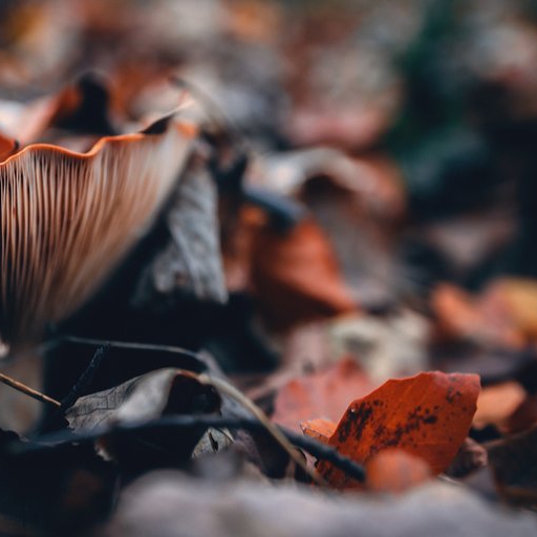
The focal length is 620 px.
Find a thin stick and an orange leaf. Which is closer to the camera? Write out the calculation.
Thin stick: at (196, 421), depth ≈ 11.6 cm
Orange leaf: at (408, 422), depth ≈ 13.6 cm
Comparison: 11.6 < 13.6
Closer: thin stick
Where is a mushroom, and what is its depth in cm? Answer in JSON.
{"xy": [21, 227], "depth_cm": 14.6}
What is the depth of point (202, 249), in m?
0.178
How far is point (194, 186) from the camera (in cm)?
18.8
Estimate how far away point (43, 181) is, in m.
0.141
